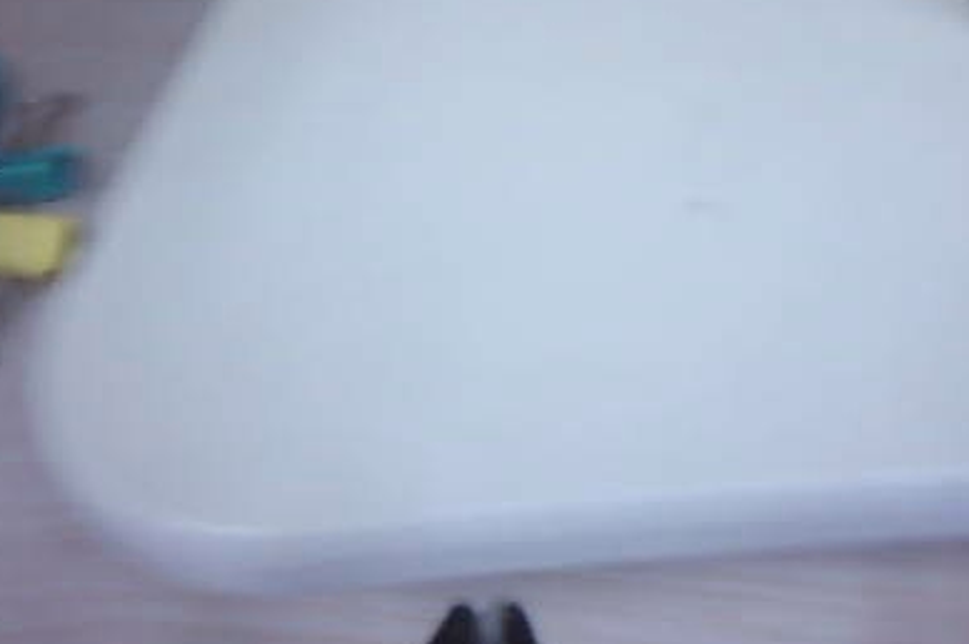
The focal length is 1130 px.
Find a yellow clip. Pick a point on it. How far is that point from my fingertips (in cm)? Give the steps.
Where the fingertips would meet: pixel (492, 639), depth: about 9.5 cm
Yellow clip: pixel (23, 245), depth: about 29.3 cm
Forward = object depth - fingertip depth = 29.3 - 9.5 = 19.8 cm
Right of the fingertips: about -14.0 cm
Down from the fingertips: about -2.2 cm
Straight-line distance = sqrt(forward^2 + right^2 + down^2) = sqrt(19.8^2 + (-14.0)^2 + (-2.2)^2) = 24.3 cm
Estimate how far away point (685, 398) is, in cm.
18.6
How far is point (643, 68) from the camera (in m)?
0.25
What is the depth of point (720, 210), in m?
0.22
